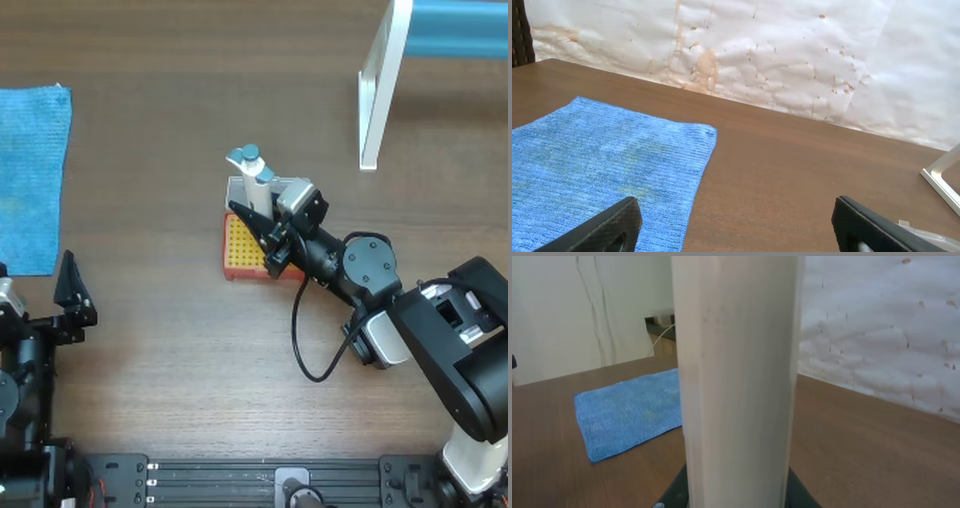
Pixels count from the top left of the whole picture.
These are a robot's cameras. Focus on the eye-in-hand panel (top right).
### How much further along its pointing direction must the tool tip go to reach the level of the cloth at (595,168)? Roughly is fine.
172mm

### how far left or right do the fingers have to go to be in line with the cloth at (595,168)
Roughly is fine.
left by 200mm

